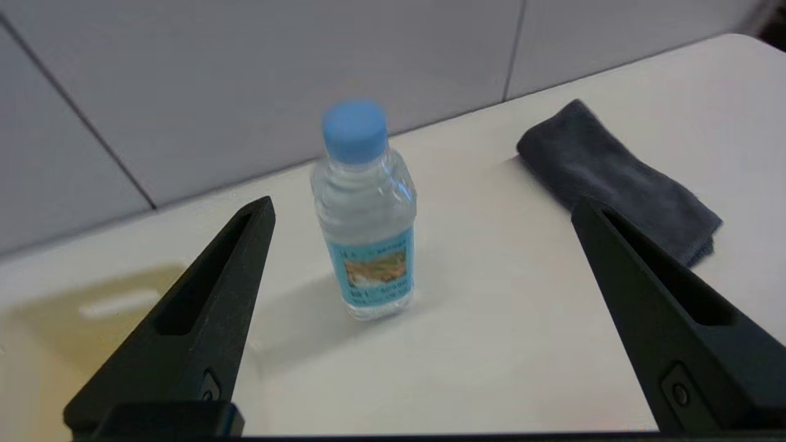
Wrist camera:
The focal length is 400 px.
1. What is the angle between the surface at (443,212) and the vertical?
90°.
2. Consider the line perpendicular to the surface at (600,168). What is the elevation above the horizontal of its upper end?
75°.
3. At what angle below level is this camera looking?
52°.
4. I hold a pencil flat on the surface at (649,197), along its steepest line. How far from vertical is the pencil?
75°.
